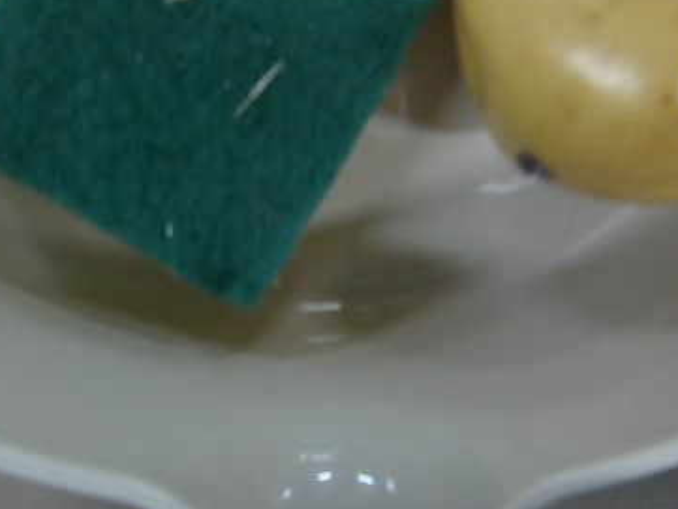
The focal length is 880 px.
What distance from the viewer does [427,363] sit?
162 millimetres

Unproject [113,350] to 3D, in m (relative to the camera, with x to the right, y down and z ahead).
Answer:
(-0.041, 0.017, 0.156)

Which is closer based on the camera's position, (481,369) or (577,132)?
(577,132)

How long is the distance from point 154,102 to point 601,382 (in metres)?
0.090

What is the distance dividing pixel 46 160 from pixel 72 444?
49mm

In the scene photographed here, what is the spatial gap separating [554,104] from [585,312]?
0.050 meters

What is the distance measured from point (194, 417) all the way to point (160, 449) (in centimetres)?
1.0

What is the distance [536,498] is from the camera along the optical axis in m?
0.124

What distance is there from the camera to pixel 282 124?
15.0cm

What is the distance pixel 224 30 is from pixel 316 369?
62 mm

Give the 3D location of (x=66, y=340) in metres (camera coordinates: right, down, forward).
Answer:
(-0.049, 0.016, 0.154)

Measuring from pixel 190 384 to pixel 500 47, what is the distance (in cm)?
7.5

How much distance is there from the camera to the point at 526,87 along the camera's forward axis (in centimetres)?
13.6

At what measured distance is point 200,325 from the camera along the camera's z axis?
0.552 feet

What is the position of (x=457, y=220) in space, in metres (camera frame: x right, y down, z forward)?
(0.023, -0.007, 0.177)

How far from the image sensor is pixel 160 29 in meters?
0.147

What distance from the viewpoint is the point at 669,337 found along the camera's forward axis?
16.2 centimetres

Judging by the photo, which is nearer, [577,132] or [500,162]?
[577,132]

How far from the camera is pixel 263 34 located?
0.149 metres

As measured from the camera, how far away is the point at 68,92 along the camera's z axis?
0.481 ft

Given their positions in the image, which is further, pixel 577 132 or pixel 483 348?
pixel 483 348
